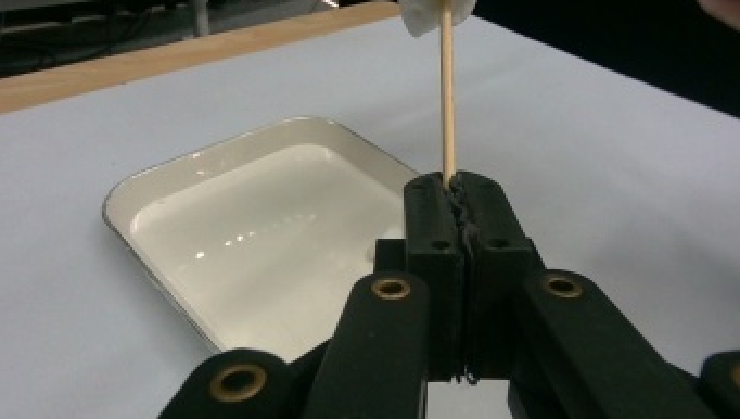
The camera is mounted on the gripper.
<question>Along the viewing direction, how far away is the white tray at 259,218?</question>
<answer>27 cm</answer>
<question>Who's farther from the camera here, the point at 537,57 or the point at 348,181?</question>
<answer>the point at 537,57</answer>
<question>how far is the white tray at 259,218 from the point at 233,189 in real life</question>
<answer>3 cm</answer>
<question>For this image, is the point at 571,298 less than 10 cm away from the camera? Return a boolean.</question>
<answer>true</answer>
<question>Now determine: the point at 565,333 or the point at 196,64, which is farther from the camera?</question>
<answer>the point at 196,64</answer>
<question>Which is the far one, the point at 233,189 or the point at 50,51?</question>
<answer>the point at 50,51</answer>
